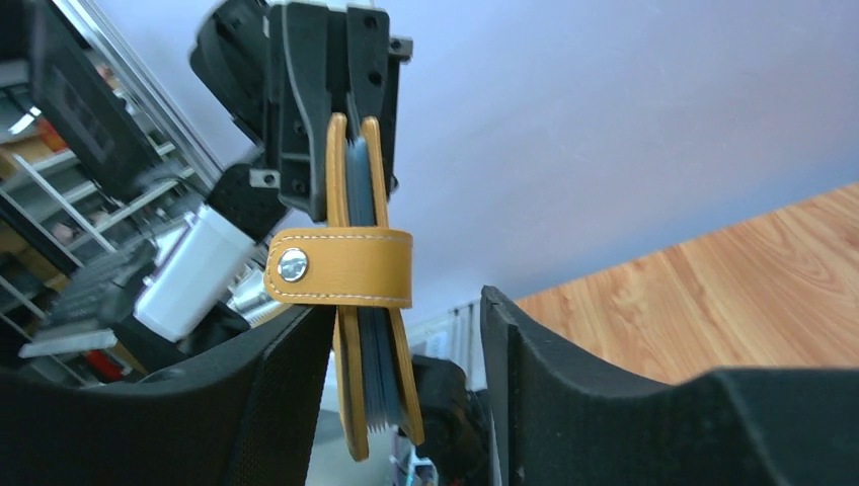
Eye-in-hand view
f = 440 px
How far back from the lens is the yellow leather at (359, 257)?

11.6 cm.

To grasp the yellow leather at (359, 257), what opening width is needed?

2.1 cm.

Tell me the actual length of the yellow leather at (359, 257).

4.0 cm.

